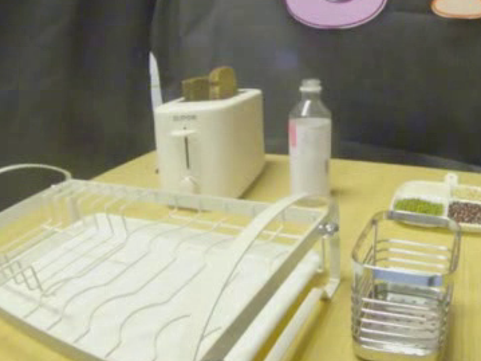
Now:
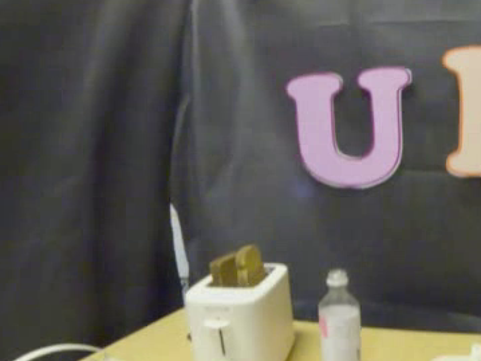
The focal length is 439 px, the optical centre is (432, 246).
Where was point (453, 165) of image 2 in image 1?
[439, 7]
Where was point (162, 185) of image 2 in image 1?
[143, 42]
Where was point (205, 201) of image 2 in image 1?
[185, 46]
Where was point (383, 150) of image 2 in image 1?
out of view
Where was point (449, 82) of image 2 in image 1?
out of view
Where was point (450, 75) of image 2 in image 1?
out of view
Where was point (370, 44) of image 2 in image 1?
out of view
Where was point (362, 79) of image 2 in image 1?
out of view
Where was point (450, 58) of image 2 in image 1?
out of view
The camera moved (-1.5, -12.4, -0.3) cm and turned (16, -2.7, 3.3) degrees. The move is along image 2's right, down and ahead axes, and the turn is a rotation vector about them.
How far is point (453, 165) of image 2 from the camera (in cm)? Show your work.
Match in image 1: (439, 7)
Lens distortion: too large to triangulate
Depth ≈ 89.6 cm
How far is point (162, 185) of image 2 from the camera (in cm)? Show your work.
Match in image 1: (143, 42)
Lens distortion: too large to triangulate
Depth ≈ 96.2 cm
